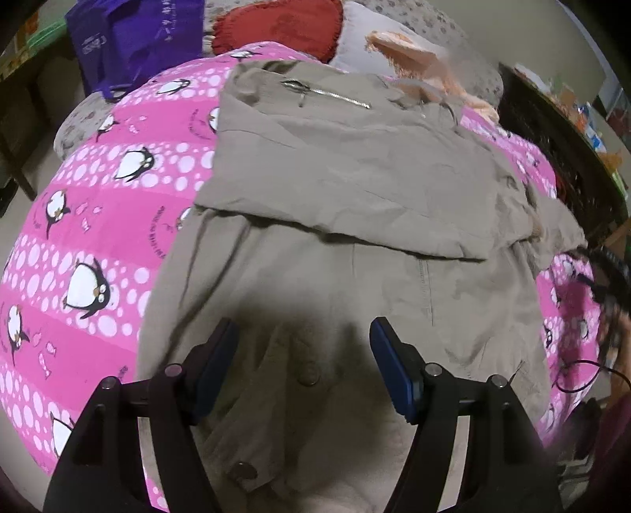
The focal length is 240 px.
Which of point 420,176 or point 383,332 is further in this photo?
point 420,176

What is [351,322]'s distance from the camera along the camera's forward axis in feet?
0.517

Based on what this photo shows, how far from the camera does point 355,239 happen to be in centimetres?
18.8

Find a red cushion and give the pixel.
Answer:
[275, 28]

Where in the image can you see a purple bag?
(133, 40)

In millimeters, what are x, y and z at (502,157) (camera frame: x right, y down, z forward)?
(311, -159, 262)

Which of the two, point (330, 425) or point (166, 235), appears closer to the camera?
point (330, 425)

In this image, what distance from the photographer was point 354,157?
0.726 ft

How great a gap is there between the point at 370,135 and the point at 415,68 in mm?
558

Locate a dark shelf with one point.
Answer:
[559,150]

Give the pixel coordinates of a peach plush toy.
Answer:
[414,55]

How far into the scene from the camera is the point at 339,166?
215 millimetres

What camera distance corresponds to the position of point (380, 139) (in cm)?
23.1

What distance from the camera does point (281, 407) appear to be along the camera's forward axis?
12.2 cm

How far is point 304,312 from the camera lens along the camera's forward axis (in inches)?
6.22

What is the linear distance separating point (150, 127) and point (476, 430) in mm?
364

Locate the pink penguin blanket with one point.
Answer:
[91,220]

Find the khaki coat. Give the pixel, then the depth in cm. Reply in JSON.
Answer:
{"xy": [347, 205], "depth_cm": 17.8}

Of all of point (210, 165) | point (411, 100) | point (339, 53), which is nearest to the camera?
point (210, 165)

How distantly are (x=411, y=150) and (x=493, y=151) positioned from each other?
6.88 inches

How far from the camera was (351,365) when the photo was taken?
5.72 inches

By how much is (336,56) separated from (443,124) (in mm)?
547

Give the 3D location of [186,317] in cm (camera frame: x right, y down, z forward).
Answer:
(-7.4, 3.7, 13.8)
